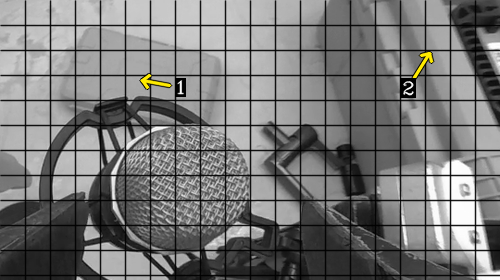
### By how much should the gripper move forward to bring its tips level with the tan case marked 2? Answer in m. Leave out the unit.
0.247

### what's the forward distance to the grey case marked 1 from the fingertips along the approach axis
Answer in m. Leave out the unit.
0.327

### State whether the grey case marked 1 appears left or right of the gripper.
left

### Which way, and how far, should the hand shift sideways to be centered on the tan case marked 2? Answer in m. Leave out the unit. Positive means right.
+0.222

